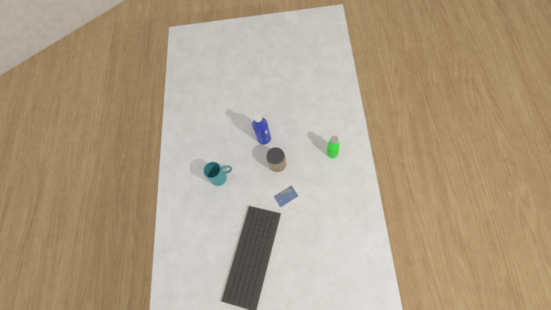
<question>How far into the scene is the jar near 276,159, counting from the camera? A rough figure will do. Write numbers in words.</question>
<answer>One hundred thirty-one centimetres</answer>
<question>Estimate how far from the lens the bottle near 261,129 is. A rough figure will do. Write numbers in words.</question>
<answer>One hundred thirty-two centimetres</answer>
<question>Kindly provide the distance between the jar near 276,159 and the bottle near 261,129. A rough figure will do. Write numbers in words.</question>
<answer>Thirteen centimetres</answer>
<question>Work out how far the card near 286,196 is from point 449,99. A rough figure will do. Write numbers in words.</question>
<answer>One hundred sixty-eight centimetres</answer>
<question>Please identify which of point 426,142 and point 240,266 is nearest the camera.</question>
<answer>Point 240,266</answer>
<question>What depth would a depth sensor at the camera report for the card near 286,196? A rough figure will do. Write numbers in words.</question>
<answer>One hundred thirty-five centimetres</answer>
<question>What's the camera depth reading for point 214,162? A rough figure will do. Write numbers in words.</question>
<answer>One hundred thirty-four centimetres</answer>
